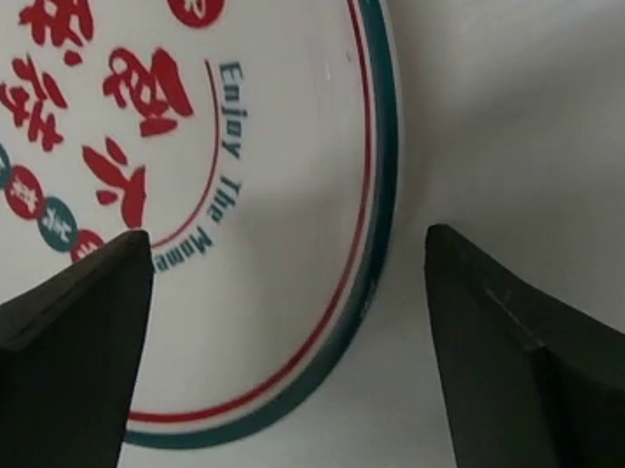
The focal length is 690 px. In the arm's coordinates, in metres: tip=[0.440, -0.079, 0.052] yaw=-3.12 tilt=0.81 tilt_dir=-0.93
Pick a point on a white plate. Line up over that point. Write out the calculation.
White plate: pixel (105, 4)
Spot straight below the gripper: (340, 212)
Error right in the picture ≈ -0.072 m
Error up in the picture ≈ 0.050 m
Picture right, in the arm's axes = (cos(yaw), sin(yaw)) = (cos(-3.12), sin(-3.12)) = (-1.000, -0.022)
Picture up, in the arm's axes = (-sin(yaw), cos(yaw)) = (0.022, -1.000)
Move = error right * picture right + error up * picture up = -0.072 * (-1.000, -0.022) + 0.050 * (0.022, -1.000) = (0.073, -0.048) m
Goal = tip + move = (0.440, -0.079) + (0.073, -0.048) = (0.513, -0.127) m
Length of the move = sqrt(0.073^2 + (-0.048)^2) = 0.087 m
Lined up before the move (within 0.02 m)? 0.087 >= 0.02, so no
